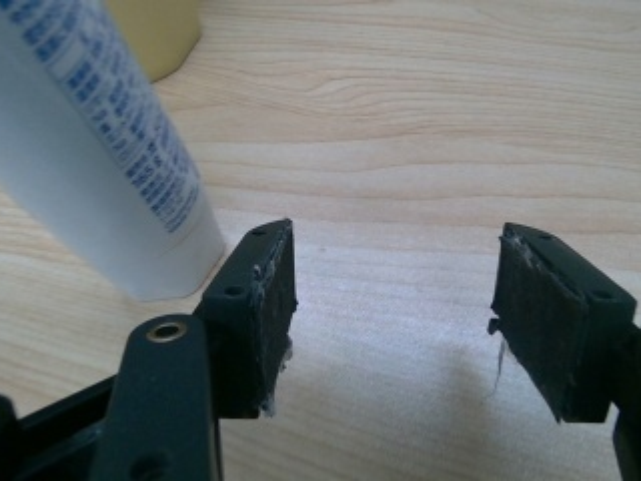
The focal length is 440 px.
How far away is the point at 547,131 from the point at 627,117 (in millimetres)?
35

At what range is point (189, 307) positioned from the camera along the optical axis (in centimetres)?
13.6

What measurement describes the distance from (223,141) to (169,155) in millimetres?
73

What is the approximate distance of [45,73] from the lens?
0.076 metres

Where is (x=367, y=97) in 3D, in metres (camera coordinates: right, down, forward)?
(0.020, -0.061, 0.183)

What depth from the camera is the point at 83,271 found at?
148 mm

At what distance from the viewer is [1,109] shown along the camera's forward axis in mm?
77

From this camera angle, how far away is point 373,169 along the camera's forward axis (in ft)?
0.527

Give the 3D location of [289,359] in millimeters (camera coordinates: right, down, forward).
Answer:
(-8, 33, 123)

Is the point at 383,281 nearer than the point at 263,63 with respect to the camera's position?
Yes

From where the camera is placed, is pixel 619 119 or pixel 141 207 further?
pixel 619 119

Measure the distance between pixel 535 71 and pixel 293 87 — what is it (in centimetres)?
10.7

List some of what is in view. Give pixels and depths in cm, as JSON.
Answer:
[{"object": "mug", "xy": [161, 35], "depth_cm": 18.7}, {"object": "tube", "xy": [87, 131], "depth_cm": 8.5}]

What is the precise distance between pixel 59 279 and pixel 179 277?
4.7cm

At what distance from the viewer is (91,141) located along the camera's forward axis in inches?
3.41

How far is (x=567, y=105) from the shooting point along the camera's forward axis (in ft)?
0.560

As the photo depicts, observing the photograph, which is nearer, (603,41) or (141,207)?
(141,207)

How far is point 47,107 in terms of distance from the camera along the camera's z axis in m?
0.079
